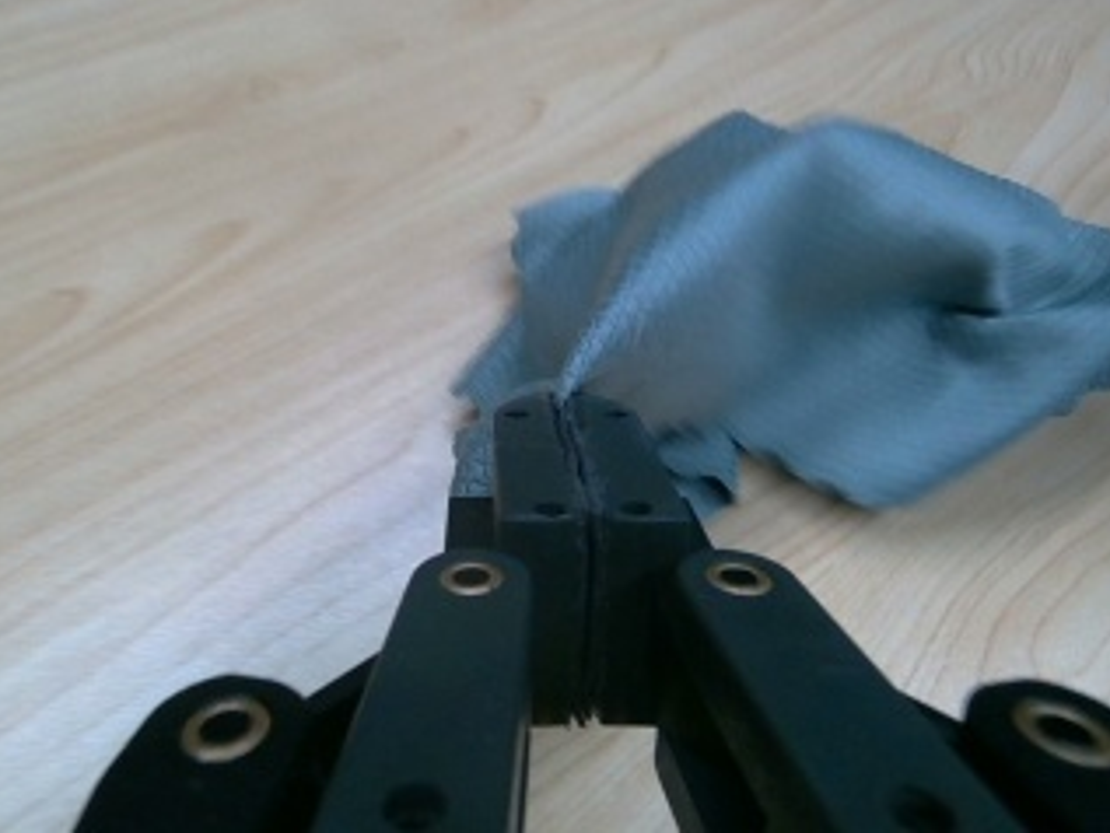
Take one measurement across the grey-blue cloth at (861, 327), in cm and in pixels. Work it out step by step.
True size ≈ 13.8 cm
Opposite edges: (520, 228), (1081, 392)
Apparent size = √((1081 − 520)² + (392 − 228)²) = 584 px
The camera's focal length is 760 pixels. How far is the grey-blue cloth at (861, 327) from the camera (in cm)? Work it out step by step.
Distance from the camera = focal length × true size ÷ apparent size = 760 × 13.8 ÷ 584 = 18.0 cm
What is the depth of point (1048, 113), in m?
0.29
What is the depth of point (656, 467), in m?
0.09
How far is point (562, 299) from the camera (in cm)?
18.0
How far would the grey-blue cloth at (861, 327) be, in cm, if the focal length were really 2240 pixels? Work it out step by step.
Distance from the camera = focal length × true size ÷ apparent size = 2240 × 13.8 ÷ 584 = 52.9 cm
